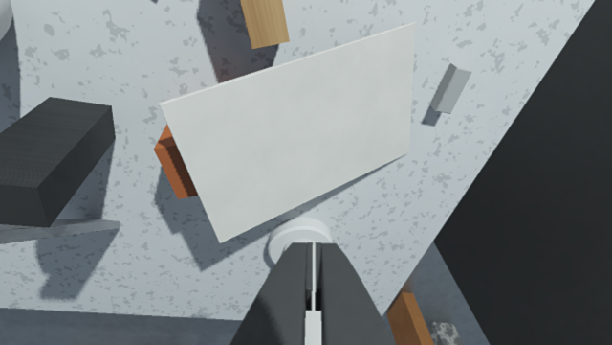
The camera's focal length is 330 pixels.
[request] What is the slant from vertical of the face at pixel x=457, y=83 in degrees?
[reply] 90
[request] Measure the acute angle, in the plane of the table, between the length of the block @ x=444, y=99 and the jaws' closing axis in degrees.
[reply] 76
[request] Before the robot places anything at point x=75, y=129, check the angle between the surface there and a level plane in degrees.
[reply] 90
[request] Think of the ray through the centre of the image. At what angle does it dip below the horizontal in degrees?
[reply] 54
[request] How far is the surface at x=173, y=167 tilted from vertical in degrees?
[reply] 90
